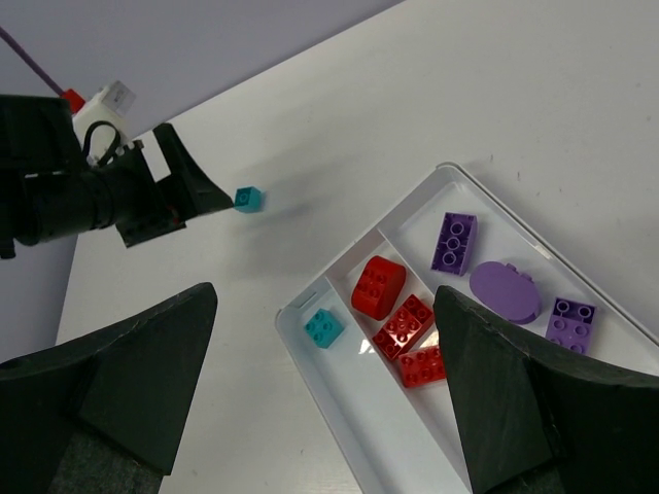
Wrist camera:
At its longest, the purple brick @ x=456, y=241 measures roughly two inches.
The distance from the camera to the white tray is sixteen inches.
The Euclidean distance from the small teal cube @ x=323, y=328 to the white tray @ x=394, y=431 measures five inches.
